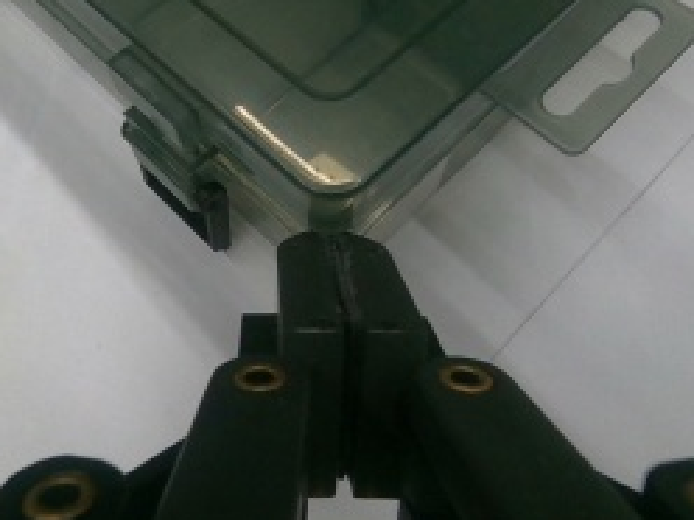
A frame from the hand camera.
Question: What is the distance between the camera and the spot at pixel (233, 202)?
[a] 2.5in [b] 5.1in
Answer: [b] 5.1in

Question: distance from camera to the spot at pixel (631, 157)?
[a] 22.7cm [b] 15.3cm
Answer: [b] 15.3cm

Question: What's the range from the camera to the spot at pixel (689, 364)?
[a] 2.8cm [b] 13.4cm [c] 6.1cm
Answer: [b] 13.4cm

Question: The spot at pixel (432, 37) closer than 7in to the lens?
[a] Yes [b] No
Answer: [a] Yes

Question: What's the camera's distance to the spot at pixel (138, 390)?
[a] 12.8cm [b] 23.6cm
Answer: [a] 12.8cm

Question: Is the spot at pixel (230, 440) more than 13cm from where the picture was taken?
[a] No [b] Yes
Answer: [a] No

